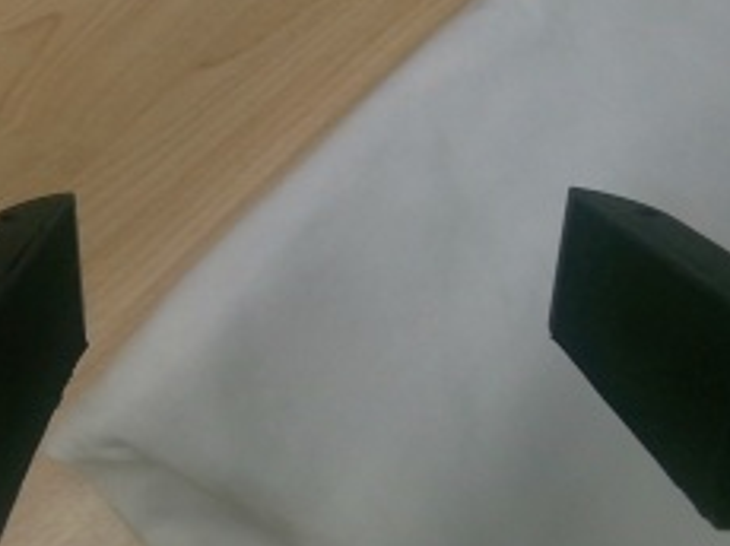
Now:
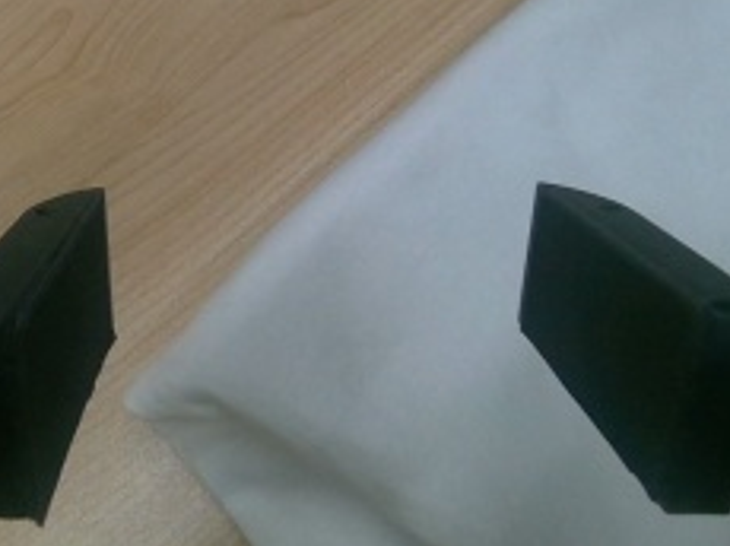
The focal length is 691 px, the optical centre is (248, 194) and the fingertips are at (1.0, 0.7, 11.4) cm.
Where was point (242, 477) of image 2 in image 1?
[161, 514]
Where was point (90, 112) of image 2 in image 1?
[14, 163]
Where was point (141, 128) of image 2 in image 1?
[63, 178]
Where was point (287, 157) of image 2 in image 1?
[201, 203]
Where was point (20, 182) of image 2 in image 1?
out of view
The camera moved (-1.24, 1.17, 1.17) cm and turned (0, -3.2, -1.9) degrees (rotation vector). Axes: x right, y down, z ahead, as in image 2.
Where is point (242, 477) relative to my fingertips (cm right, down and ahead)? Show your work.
Same point in image 1: (161, 514)
Lens distortion: small
Corrected for the turn = (161, 514) rotated by (0, 3.2, 1.9) degrees = (189, 510)
Disparity in x = 189 - 242 = -53 px
Pixels from centre = 189 - 248 = -59 px
Depth = (focal length · move right - pixels from centre · move ahead) / disparity = (691 · (-1.24) - (-59) · 1.17) / (-53) = (-856.84 - (-69.03)) / (-53) = -787.81 / (-53) = 14.9 cm
Right of the camera = (x - centre x) · depth / focal length = (242 - 248) · 14.9 / 691 = -0.1 cm
Down from the camera = (y - centre y) · depth / focal length = (477 - 194) · 14.9 / 691 = 6.1 cm
Offset = (right, down, depth) - fingertips = (-0.1, 6.1, 14.9) - (1.0, 0.7, 11.4) = (-1.1, 5.4, 3.5) cm
Would the fingertips close on that exact spot? no
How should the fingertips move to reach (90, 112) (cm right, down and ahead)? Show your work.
Same point in image 1: (14, 163)
Lens distortion: small
Corrected for the turn = (14, 163) rotated by (0, 3.2, 1.9) degrees = (57, 157)
Disparity in y = 157 - 112 = 45 px
Pixels from centre = 157 - 194 = -37 px
Depth = (focal length · move down - pixels from centre · move ahead) / disparity = (691 · 1.17 - (-37) · 1.17) / 45 = (808.47 - (-43.29)) / 45 = 851.76 / 45 = 18.9 cm
Right of the camera = (x - centre x) · depth / focal length = (90 - 248) · 18.9 / 691 = -4.3 cm
Down from the camera = (y - centre y) · depth / focal length = (112 - 194) · 18.9 / 691 = -2.2 cm
Offset = (right, down, depth) - fingertips = (-4.3, -2.2, 18.9) - (1.0, 0.7, 11.4) = (-5.3, -2.9, 7.5) cm
Would the fingertips close on that exact spot? no
